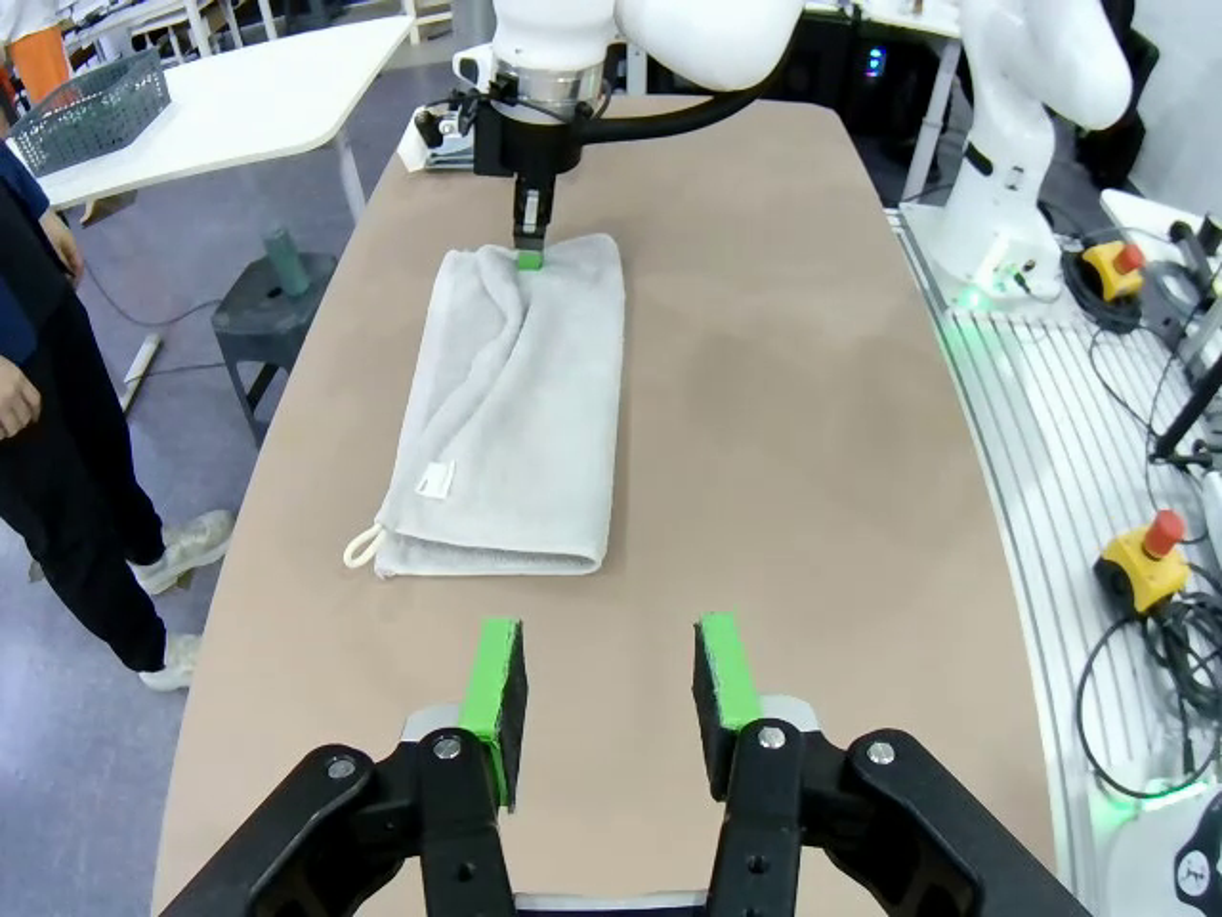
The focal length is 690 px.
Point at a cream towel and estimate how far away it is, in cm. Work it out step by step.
Pixel: (518, 411)
Endpoints: (409, 399), (619, 413)
Size in the image = √((619 − 409)² + (413 − 399)²) = 210 px
Physical size ≈ 17.5 cm
Distance from the camera = focal length × physical size / size in the image = 690 × 17.5 / 210 = 57.5 cm
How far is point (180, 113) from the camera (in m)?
1.016
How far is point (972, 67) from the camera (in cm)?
66.2
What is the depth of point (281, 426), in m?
0.551
